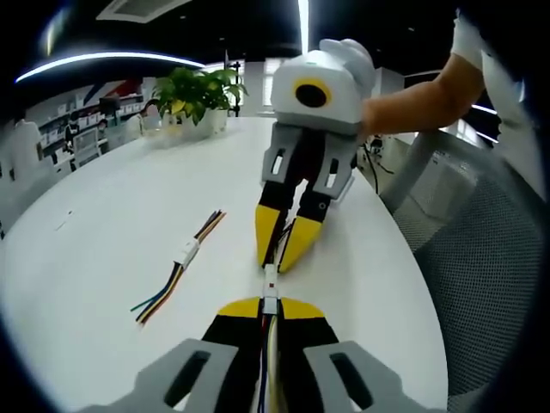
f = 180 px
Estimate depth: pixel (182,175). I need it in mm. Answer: The depth is 329 mm.
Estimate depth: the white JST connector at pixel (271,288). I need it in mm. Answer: The depth is 126 mm.
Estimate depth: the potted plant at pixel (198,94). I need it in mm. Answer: The depth is 514 mm.
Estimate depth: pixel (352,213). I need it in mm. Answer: The depth is 241 mm.
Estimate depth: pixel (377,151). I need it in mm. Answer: The depth is 3341 mm.
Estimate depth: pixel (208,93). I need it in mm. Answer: The depth is 531 mm.
